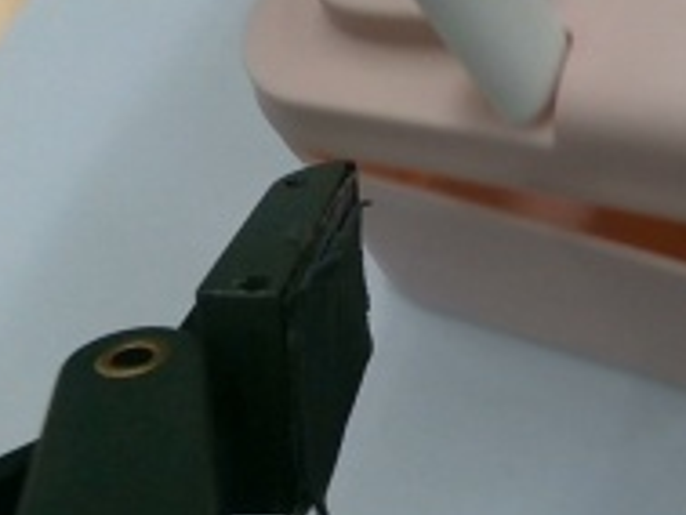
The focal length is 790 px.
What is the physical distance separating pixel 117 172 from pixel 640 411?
0.785 ft

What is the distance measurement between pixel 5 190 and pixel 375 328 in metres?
0.18

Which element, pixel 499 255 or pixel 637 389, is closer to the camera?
pixel 499 255

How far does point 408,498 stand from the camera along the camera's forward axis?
282mm

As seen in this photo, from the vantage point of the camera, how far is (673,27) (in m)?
0.13

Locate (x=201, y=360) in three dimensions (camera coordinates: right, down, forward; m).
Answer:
(-0.013, 0.010, 0.077)

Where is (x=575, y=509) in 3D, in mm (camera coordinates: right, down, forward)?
(81, 88, 266)

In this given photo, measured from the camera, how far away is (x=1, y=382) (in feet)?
1.11

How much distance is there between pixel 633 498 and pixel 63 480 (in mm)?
241

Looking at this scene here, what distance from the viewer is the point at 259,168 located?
1.134 feet

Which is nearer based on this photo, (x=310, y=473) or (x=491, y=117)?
(x=310, y=473)

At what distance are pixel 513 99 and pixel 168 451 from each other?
9.5cm

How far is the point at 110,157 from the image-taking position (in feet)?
1.20

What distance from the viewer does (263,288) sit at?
0.273 ft

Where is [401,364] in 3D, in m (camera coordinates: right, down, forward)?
(0.023, 0.040, 0.300)

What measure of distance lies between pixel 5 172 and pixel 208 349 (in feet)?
1.07

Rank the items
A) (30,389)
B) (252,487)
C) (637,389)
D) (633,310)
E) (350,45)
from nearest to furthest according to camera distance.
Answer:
(252,487), (350,45), (633,310), (637,389), (30,389)

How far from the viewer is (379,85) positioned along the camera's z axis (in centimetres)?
16.1

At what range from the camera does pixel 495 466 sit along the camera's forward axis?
0.28 m

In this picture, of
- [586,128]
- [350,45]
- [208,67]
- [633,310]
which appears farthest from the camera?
[208,67]

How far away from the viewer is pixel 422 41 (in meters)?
0.16

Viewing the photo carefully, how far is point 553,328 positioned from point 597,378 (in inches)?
1.27

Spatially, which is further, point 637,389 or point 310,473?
point 637,389
